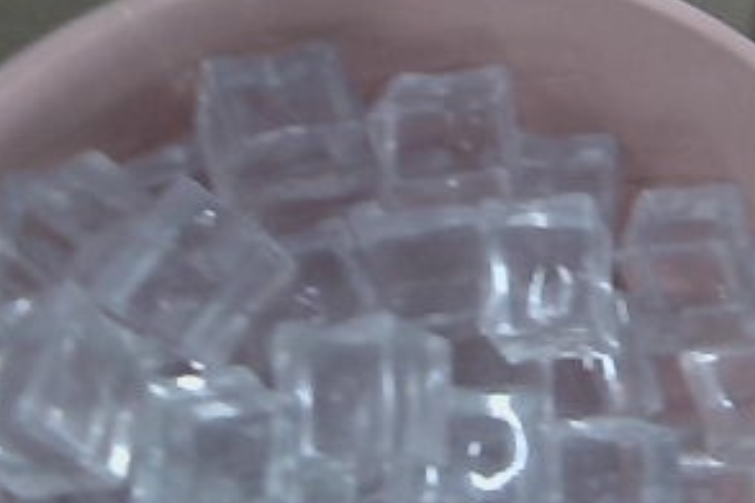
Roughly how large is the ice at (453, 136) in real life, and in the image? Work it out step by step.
Actual size ≈ 2.6 cm
Opposite edges: (374, 142), (517, 132)
Size in the image = sqrt((517 - 374)^2 + (142 - 132)^2) = 143 px
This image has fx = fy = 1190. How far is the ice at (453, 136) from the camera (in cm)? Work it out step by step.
Distance = focal length * actual size / size in the image = 1190 * 2.6 / 143 = 21.6 cm
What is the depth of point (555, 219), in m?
0.202
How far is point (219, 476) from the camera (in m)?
0.183
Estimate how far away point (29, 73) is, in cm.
16.0
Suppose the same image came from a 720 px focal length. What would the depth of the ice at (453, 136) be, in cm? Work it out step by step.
Distance = focal length * actual size / size in the image = 720 * 2.6 / 143 = 13.1 cm
